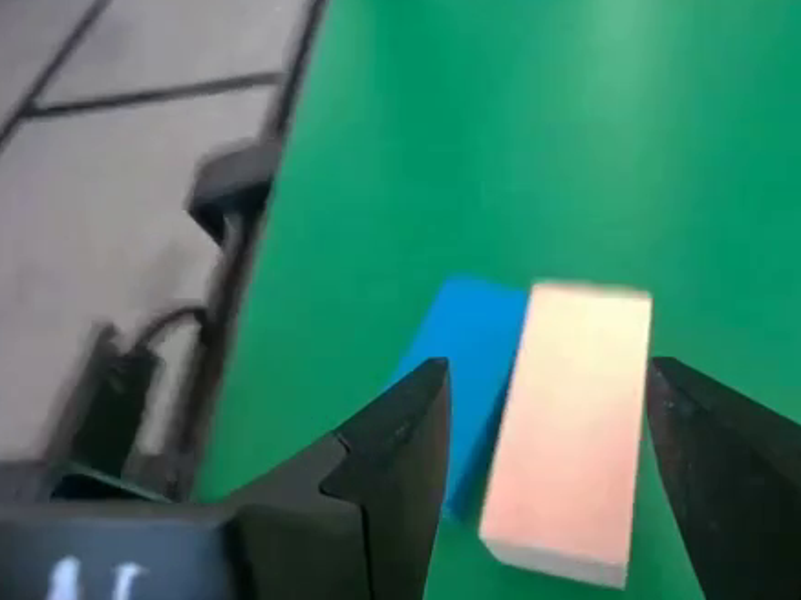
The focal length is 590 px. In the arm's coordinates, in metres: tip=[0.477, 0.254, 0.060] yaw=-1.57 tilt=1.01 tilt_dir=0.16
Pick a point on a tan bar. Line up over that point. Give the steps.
Tan bar: at (569, 427)
Where the gripper would land: (561, 420)
Offset right in the image: about 0.002 m
Offset up in the image: about -0.001 m
Image right, in the arm's axes = (cos(yaw), sin(yaw)) = (cos(-1.57), sin(-1.57)) = (0.001, -1.000)
Image up, in the arm's axes = (-sin(yaw), cos(yaw)) = (1.000, 0.001)
Move = offset right * image right + offset up * image up = 0.002 * (0.001, -1.000) + (-0.001) * (1.000, 0.001) = (-0.001, -0.002) m
Goal = tip + move = (0.477, 0.254) + (-0.001, -0.002) = (0.476, 0.252) m
Distance to move = sqrt((-0.001)^2 + (-0.002)^2) = 0.002 m
Already lined up (within 0.02 m)? 0.002 < 0.02, so yes
